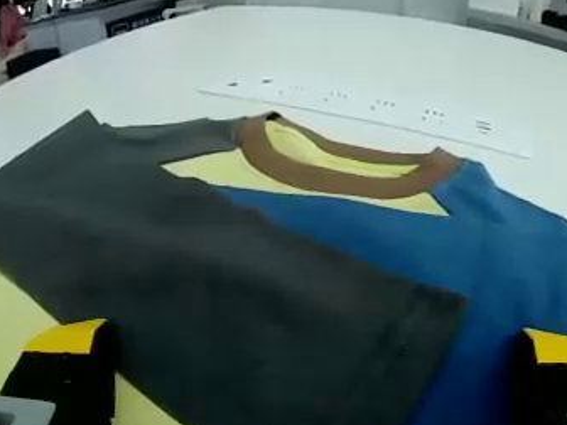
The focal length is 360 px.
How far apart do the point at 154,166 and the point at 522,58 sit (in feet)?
1.855

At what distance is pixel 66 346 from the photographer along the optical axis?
0.263ft

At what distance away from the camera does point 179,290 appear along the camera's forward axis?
0.433 feet

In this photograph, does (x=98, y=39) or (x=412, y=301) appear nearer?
(x=412, y=301)

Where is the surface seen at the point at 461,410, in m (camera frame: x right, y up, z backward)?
(0.053, -0.064, -0.089)

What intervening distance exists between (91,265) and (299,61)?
329 millimetres

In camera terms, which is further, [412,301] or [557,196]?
[557,196]

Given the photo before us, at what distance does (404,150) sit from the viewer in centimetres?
21.8

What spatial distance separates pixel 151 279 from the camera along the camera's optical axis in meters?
0.136

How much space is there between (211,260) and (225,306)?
2.3cm

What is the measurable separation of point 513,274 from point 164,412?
141 mm

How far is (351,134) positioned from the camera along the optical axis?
9.39 inches

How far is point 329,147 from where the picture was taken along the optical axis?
21.6 cm

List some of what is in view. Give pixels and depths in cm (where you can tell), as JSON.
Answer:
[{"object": "brown neck band", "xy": [336, 172]}, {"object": "grey sleeve", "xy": [238, 322], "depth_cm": 12.1}, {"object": "shirt", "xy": [304, 270], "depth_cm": 13.8}, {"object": "blue sleeve", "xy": [540, 322], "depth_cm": 10.2}, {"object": "white strip", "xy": [372, 107], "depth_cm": 27.6}]

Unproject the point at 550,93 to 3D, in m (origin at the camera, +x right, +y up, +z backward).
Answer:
(0.318, 0.133, -0.318)

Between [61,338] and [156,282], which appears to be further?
[156,282]

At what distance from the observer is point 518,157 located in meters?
0.209

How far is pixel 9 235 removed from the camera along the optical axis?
156mm
